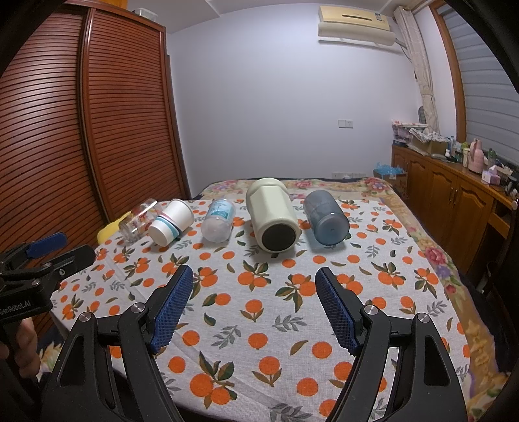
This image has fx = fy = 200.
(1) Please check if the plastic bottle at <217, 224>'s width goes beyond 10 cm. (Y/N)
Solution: N
